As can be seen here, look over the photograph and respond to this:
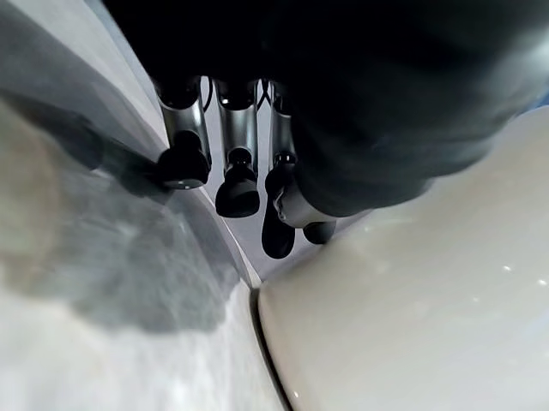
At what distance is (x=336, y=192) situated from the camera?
81 millimetres

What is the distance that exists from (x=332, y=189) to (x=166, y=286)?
53 millimetres

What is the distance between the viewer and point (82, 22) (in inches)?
5.52

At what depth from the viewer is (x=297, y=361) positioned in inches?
4.61

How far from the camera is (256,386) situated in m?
0.091

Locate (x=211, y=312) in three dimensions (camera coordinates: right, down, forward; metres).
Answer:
(-0.022, 0.030, 0.089)

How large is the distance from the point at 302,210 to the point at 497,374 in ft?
0.304

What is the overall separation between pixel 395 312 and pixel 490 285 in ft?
0.121

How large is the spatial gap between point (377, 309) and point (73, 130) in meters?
0.124

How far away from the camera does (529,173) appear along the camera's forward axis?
12.9cm

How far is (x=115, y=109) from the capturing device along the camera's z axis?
11.5 cm

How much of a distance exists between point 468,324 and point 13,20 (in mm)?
163

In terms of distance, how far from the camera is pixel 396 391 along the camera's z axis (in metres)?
0.102

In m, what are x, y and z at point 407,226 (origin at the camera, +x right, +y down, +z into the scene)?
(0.066, 0.003, 0.138)

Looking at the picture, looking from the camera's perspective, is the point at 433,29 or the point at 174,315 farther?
the point at 174,315

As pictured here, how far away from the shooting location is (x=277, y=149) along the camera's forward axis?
0.138m

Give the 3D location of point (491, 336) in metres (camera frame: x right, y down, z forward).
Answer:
(0.070, 0.038, 0.088)

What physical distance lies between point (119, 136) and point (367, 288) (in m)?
0.121

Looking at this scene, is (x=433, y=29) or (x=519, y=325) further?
(x=519, y=325)

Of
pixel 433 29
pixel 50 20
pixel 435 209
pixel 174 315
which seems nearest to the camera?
pixel 433 29

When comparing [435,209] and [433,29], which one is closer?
[433,29]

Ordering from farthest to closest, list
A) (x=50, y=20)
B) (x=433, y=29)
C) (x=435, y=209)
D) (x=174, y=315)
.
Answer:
(x=435, y=209) → (x=50, y=20) → (x=174, y=315) → (x=433, y=29)

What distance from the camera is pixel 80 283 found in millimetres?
45
